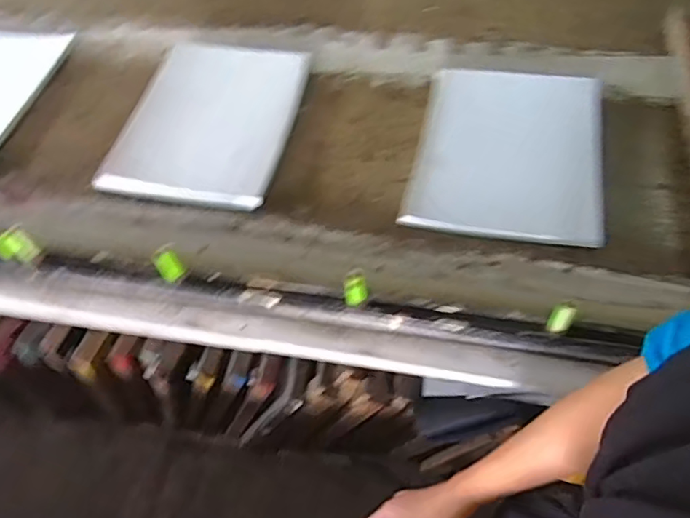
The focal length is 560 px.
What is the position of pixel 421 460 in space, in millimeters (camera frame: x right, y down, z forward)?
(167, 439, 1219)

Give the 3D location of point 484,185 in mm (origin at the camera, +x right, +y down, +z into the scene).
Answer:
(162, -86, 651)

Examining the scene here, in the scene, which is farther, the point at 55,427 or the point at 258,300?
the point at 55,427

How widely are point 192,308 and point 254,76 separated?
34.2cm

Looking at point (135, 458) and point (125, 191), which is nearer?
point (125, 191)

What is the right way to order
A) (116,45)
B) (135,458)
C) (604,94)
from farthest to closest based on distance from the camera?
(135,458) → (116,45) → (604,94)

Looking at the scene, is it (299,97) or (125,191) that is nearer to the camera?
(125,191)

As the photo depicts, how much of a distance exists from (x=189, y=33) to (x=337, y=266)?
48.7cm

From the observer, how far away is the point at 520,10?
33.68 inches

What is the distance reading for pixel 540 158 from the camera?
67.5 centimetres

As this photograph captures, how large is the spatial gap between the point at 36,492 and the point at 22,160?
0.97m

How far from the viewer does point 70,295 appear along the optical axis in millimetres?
603

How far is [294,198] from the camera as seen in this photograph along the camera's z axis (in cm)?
66.5

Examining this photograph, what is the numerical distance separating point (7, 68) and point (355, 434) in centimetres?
94.0

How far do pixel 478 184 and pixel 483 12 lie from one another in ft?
1.22

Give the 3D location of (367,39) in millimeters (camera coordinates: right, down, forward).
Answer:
(33, -322, 820)

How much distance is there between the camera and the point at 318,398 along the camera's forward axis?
102.4cm

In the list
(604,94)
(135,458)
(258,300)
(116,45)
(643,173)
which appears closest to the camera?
(258,300)

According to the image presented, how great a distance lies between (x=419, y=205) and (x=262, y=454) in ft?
3.16

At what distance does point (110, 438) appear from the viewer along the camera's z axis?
1377 millimetres

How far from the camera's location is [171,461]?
1.36 m

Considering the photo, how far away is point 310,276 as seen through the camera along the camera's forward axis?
2.019 ft

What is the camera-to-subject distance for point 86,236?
0.65 m
